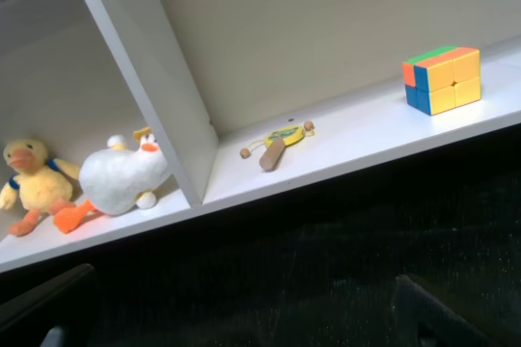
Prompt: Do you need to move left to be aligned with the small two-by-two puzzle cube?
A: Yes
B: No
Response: B: No

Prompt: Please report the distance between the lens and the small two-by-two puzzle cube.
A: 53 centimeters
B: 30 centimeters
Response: B: 30 centimeters

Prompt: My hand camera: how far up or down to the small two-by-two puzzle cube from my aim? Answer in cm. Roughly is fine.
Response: Up: 2 centimeters.

